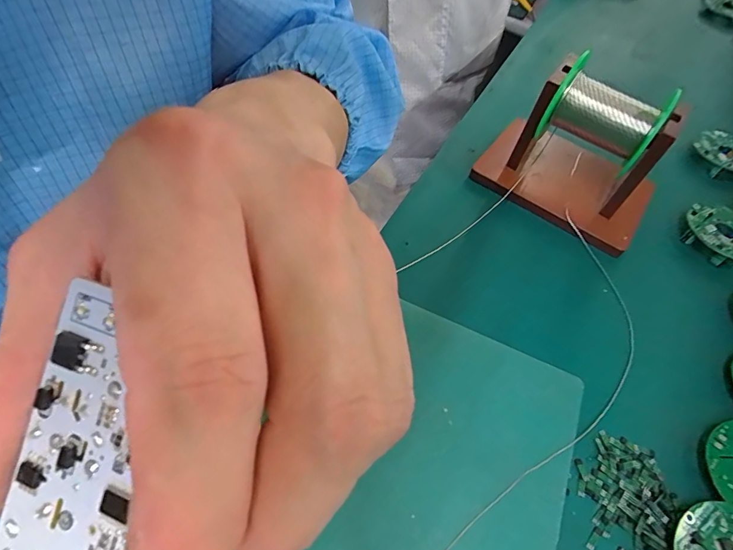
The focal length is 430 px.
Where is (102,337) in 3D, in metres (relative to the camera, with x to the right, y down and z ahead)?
(-0.052, 0.013, 0.086)

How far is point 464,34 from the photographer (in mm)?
586

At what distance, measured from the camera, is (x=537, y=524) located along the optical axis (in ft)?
0.705

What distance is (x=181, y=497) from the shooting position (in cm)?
6.0

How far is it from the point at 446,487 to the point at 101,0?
286 millimetres

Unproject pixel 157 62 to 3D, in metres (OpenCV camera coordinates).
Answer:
(-0.102, -0.103, 0.213)

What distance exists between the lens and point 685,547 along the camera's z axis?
0.681ft

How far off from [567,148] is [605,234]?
90mm

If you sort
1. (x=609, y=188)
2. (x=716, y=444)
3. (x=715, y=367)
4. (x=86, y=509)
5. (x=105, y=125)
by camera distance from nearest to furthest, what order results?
(x=86, y=509) → (x=105, y=125) → (x=716, y=444) → (x=715, y=367) → (x=609, y=188)

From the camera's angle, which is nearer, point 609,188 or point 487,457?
point 487,457

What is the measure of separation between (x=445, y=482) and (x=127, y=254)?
0.211m

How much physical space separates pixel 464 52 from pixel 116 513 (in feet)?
2.180

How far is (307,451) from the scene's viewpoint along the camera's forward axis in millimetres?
66

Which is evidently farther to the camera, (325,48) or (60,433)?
(325,48)

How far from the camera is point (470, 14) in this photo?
57.3 cm

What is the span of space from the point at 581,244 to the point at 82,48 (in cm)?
33.7

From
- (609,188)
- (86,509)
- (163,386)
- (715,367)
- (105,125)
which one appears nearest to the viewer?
(163,386)

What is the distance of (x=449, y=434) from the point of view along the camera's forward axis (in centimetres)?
24.0

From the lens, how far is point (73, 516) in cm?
8.3

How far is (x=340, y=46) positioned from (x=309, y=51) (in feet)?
0.055

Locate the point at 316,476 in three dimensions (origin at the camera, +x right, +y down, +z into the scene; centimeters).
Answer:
(-0.8, 3.2, 6.6)

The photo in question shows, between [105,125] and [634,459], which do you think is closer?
[105,125]

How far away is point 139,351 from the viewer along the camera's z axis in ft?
0.201
